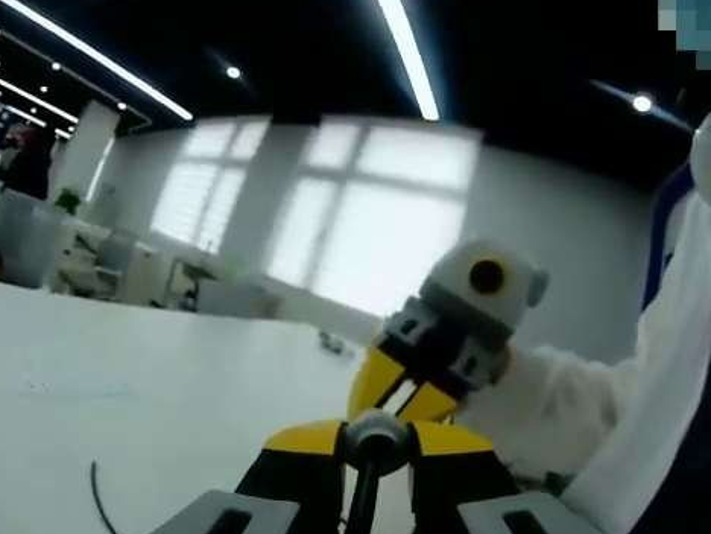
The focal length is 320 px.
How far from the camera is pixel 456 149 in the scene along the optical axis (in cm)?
243.9

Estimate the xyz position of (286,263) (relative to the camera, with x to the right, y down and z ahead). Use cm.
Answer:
(-61.1, -2.9, 279.6)

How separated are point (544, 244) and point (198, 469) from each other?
94.45 inches

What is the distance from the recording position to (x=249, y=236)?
9.819 ft

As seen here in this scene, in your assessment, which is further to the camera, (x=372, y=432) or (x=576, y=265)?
(x=576, y=265)

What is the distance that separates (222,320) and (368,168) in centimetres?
182.5

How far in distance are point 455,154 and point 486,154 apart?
0.266m

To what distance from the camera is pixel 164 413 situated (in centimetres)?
49.6

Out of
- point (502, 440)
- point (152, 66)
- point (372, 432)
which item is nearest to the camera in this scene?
point (372, 432)

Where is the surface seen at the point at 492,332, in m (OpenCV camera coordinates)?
(0.100, 0.047, 0.216)

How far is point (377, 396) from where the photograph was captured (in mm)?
155

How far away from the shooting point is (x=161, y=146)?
393.8 cm

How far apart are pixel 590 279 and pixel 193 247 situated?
3.786m

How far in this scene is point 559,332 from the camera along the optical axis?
6.313 ft

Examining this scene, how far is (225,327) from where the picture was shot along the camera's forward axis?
131.5 cm

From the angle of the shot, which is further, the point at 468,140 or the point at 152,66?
the point at 152,66

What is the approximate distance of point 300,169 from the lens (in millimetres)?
2926

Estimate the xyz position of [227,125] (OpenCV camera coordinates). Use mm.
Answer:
(-1591, -1730, 3458)

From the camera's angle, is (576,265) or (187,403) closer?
(187,403)

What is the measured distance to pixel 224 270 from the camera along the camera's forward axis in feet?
9.940

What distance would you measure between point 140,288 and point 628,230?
4.372 meters

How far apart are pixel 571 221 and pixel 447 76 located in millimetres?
1469

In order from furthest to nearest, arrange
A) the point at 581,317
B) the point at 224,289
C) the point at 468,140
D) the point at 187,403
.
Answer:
the point at 468,140 > the point at 581,317 > the point at 224,289 > the point at 187,403
